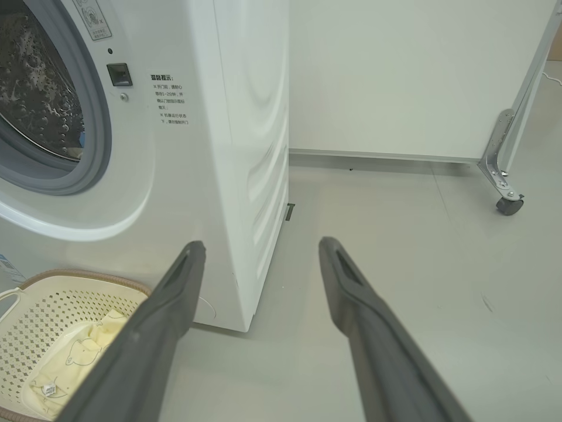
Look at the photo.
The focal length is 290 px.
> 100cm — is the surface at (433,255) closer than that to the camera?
yes
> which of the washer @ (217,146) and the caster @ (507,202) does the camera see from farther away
the caster
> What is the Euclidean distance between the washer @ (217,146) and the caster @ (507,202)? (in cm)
about 83.8cm
